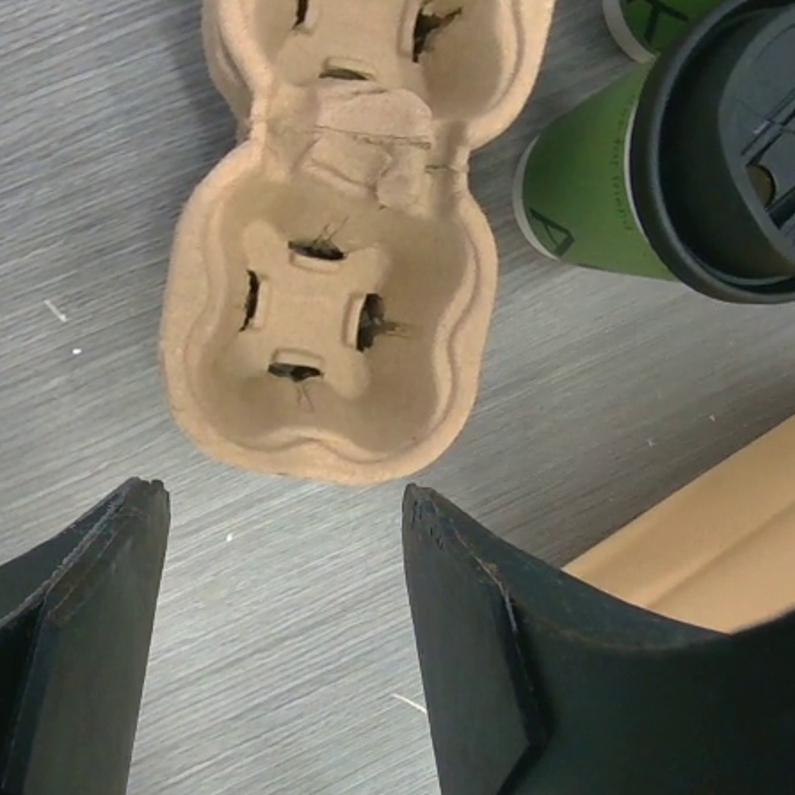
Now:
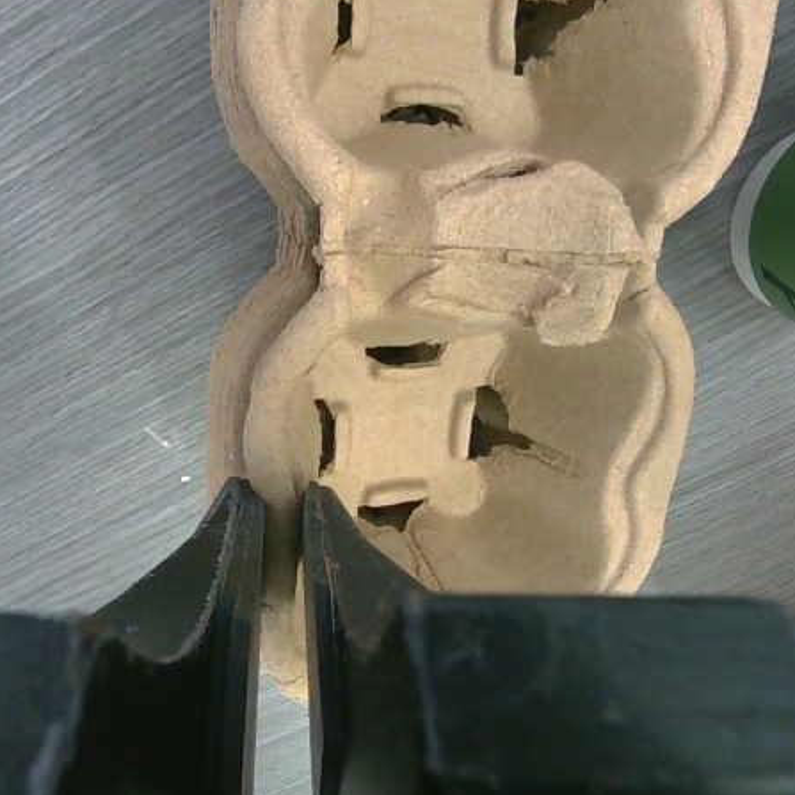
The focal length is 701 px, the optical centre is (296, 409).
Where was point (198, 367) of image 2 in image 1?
[97, 251]
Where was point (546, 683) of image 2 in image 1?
on the gripper
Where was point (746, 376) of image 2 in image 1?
[526, 306]
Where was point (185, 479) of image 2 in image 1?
[76, 351]
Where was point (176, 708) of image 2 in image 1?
on the gripper
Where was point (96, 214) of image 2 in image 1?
[25, 111]
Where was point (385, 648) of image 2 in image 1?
on the gripper
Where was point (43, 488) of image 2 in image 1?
out of view
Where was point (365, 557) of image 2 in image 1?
on the gripper
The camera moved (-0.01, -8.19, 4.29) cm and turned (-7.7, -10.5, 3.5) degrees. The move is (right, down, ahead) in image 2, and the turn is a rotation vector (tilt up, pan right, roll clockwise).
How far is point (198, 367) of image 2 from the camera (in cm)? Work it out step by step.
In image 1: (97, 251)
Lens distortion: small
With the camera's turn undone = (97, 251) rotated by (7.7, 10.5, -3.5) degrees = (213, 165)
Disparity in y = 165 - 367 = -202 px
Pixels from centre = 165 - 409 = -244 px
Depth = (focal length * move down - pixels from centre * move ahead) / disparity = (701 * (-8.19) - (-244) * 4.29) / (-202) = (-5741.19 - (-1046.76)) / (-202) = -4694.43 / (-202) = 23.2 cm
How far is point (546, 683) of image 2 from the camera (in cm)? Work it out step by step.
In image 1: it moves with the camera, so can't triangulate
Depth by eye: about 3.2 cm
